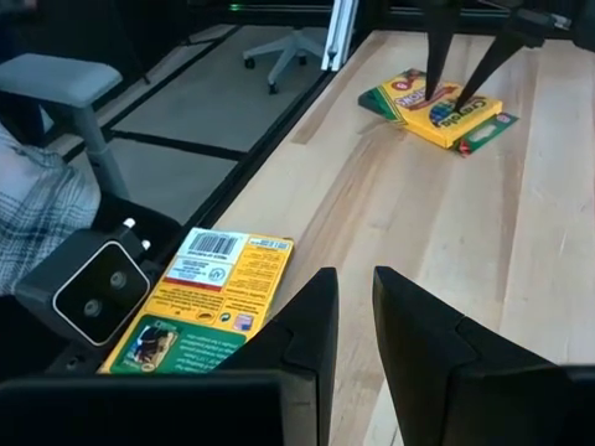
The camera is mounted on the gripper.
1. In the photo, does the box at pixel <200, 316> appear to the left of the hand?
Yes
2. How far ahead, along the approach direction, is the box at pixel <200, 316> from the gripper fingers in mm?
Approximately 89 mm
3. How far up or down in the gripper frame must the TCP shift to be aligned with the box at pixel <200, 316> in mm?
68 mm down
